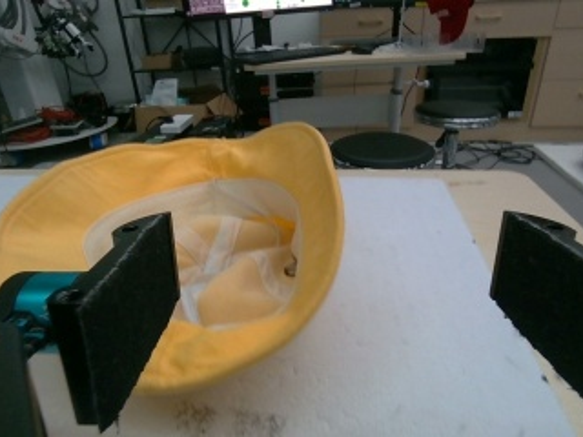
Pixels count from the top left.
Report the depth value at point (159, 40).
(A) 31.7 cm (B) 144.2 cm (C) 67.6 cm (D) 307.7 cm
(D) 307.7 cm
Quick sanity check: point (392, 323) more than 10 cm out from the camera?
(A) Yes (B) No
(A) Yes
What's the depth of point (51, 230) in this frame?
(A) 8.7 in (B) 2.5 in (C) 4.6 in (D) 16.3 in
(A) 8.7 in
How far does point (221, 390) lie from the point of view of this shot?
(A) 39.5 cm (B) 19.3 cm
(B) 19.3 cm
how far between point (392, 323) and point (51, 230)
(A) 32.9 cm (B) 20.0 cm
(B) 20.0 cm
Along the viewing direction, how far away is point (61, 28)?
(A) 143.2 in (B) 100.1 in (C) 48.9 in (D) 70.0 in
(B) 100.1 in
